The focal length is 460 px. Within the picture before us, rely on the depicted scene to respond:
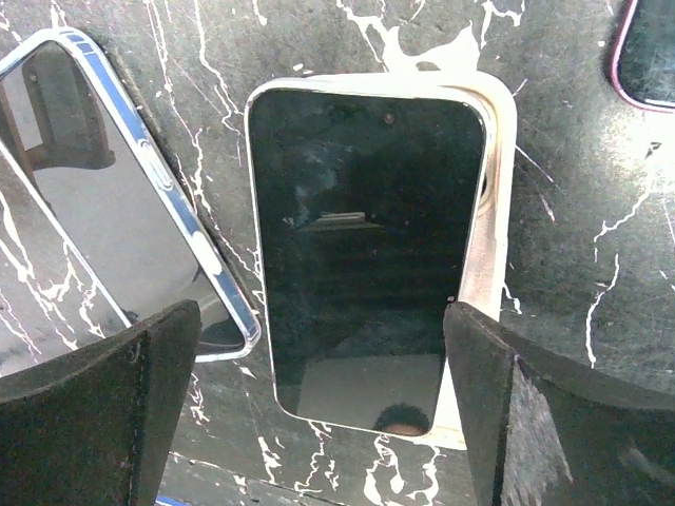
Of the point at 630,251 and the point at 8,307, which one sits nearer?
the point at 630,251

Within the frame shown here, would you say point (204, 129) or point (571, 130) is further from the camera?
point (204, 129)

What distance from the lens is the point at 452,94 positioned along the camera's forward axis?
0.393ft

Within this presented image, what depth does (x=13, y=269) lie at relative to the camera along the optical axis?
26.9cm

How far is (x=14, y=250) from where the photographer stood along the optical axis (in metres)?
0.258

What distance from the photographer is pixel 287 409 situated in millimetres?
208

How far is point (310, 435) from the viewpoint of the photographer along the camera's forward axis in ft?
0.806

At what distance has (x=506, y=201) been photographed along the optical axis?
0.142m

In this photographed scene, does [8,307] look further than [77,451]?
Yes

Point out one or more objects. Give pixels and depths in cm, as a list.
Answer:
- cream phone case (495, 211): 14.2 cm
- black-screened phone (366, 253): 15.1 cm

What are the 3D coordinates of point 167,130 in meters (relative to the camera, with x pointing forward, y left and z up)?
(0.179, 0.066, 0.048)

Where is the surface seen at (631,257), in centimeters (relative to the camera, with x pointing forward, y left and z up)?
(14.0, -9.1, -0.1)

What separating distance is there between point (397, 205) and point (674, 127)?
0.251 feet

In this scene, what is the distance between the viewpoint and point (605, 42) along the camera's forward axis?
116mm

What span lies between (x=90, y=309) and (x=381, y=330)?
0.597 ft

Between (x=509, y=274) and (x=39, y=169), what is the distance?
0.199 metres

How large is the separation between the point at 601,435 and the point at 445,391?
12.5 cm

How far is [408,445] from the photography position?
0.221 metres
